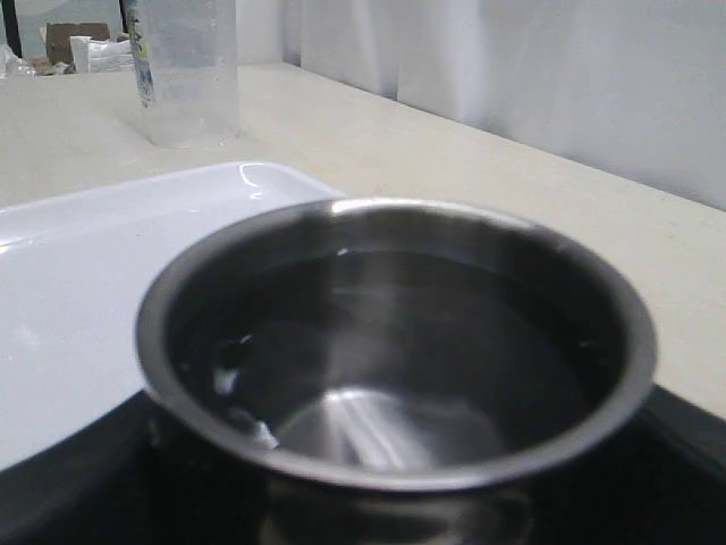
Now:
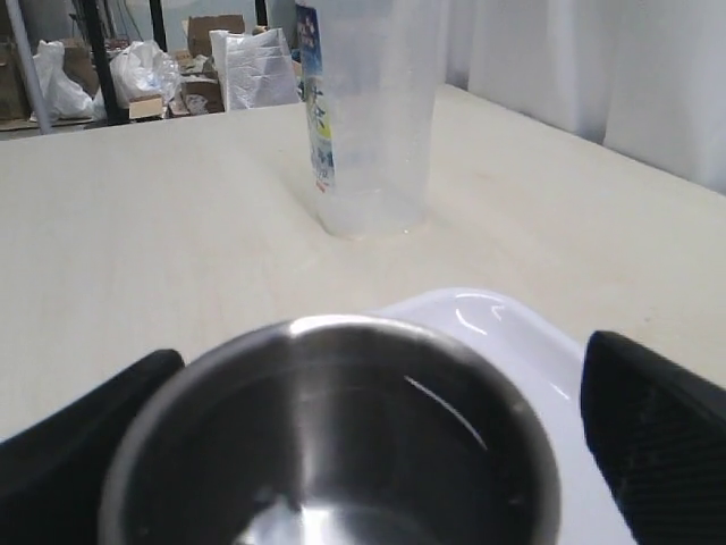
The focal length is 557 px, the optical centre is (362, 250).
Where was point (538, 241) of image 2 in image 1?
[324, 150]
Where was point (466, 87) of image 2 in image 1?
[299, 65]
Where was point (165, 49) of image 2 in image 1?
[20, 55]
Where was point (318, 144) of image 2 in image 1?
[139, 66]
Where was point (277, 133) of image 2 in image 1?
[119, 87]
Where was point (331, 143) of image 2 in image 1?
[150, 65]
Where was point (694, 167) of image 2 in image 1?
[452, 110]
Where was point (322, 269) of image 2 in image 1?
[144, 163]
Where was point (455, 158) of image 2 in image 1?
[276, 106]
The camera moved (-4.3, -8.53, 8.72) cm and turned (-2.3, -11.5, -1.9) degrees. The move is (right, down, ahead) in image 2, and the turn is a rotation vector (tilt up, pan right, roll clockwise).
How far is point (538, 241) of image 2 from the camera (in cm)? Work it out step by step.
Same point in image 1: (324, 150)
Lens distortion: small
With the camera's turn undone = (324, 150) rotated by (2.3, 11.5, 1.9) degrees = (440, 127)
Shift in y = 127 - 241 = -114 px
Pixels from centre = 127 - 250 = -123 px
Depth = (focal length * move down - pixels from centre * move ahead) / shift = (557 * (-8.53) - (-123) * 8.72) / (-114) = (-4751.21 - (-1072.56)) / (-114) = -3678.65 / (-114) = 32.3 cm
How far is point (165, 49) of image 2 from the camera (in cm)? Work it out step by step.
Same point in image 1: (20, 55)
Lens distortion: small
With the camera's turn undone = (20, 55) rotated by (2.3, 11.5, 1.9) degrees = (161, 40)
Shift in y = 40 - 49 = -9 px, too small to triangulate
Depth: about 347.7 cm
